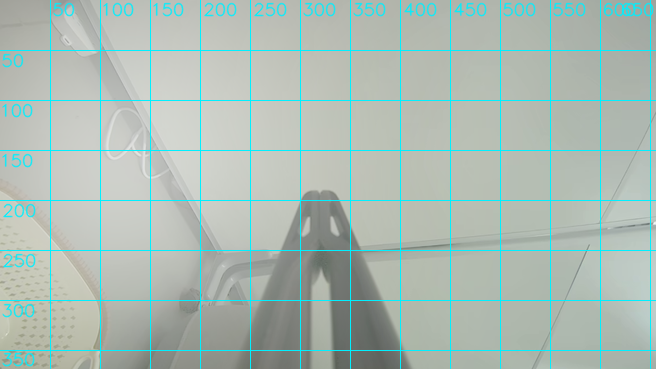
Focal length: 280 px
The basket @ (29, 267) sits 36.7 centimeters from the camera.
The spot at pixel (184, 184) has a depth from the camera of 77.1 centimeters.
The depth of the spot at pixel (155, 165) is 76.9 centimeters.
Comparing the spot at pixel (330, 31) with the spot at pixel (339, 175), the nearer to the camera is the spot at pixel (330, 31).
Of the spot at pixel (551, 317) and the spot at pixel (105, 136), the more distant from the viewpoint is the spot at pixel (551, 317).
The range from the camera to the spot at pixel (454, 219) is 82.4 centimeters.
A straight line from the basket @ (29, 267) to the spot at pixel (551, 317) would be 157.1 centimeters long.
